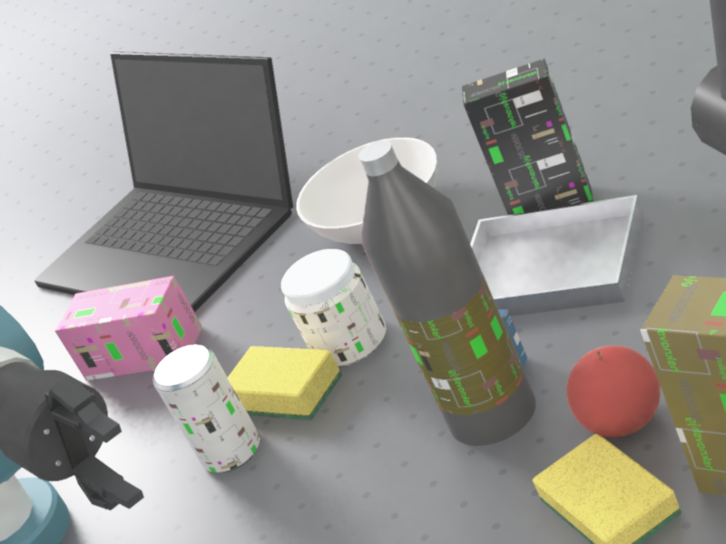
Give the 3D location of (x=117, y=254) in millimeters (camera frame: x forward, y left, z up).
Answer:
(2006, 316, 23)

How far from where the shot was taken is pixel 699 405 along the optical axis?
1.234 metres

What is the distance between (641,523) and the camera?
1.277m

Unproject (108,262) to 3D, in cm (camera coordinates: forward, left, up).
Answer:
(199.8, 32.7, 1.2)

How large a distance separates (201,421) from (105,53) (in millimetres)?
1225

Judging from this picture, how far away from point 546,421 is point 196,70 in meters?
0.757

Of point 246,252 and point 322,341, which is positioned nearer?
point 322,341

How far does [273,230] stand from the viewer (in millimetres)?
1919

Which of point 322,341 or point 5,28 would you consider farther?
point 5,28

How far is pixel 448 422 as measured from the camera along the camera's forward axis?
4.816 feet

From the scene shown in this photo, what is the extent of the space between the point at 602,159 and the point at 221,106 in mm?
494

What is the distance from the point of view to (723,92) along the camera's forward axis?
4.667 feet

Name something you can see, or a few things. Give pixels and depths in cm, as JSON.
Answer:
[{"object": "can", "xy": [206, 408], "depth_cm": 152.6}, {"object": "jar", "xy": [333, 306], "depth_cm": 159.4}]

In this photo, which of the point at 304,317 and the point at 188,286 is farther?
the point at 188,286

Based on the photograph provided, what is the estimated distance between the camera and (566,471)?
134.8 cm

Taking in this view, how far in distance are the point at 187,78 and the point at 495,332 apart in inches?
29.14

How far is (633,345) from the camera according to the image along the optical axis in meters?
1.492

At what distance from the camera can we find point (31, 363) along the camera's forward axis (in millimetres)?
1315
